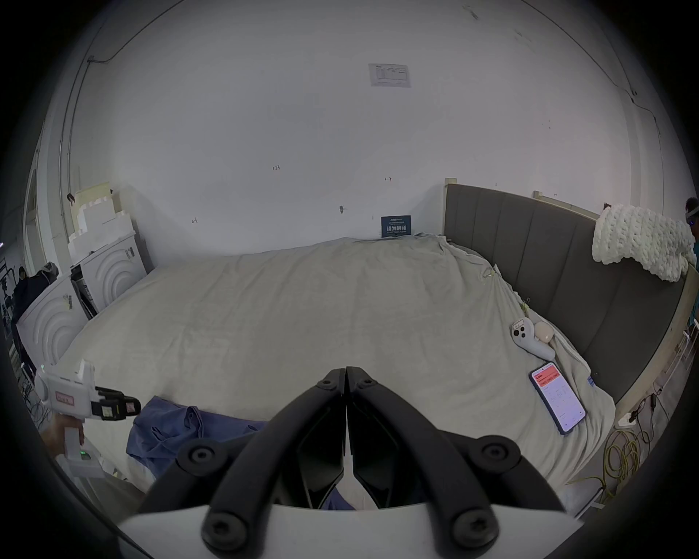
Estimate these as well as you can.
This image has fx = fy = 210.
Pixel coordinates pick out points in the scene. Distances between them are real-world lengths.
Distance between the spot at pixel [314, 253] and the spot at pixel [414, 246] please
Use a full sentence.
The distance of the spot at pixel [314, 253] from the spot at pixel [414, 246] is about 486 mm.

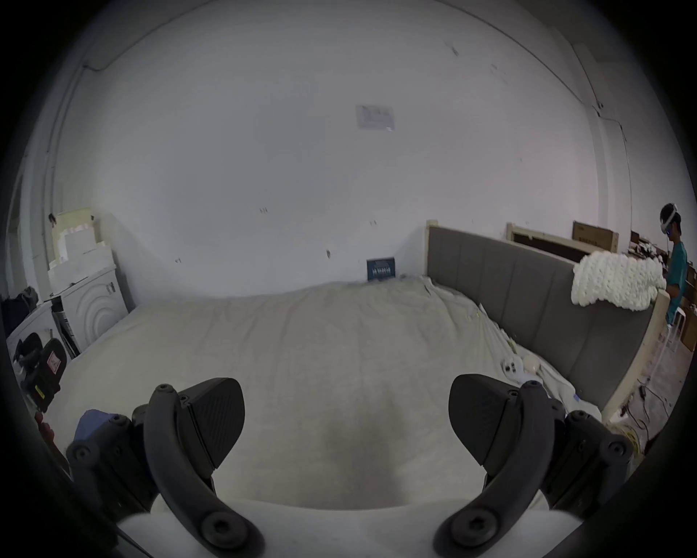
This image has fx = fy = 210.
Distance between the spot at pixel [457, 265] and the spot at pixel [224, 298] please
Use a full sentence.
The distance of the spot at pixel [457, 265] from the spot at pixel [224, 298] is about 1277 mm.

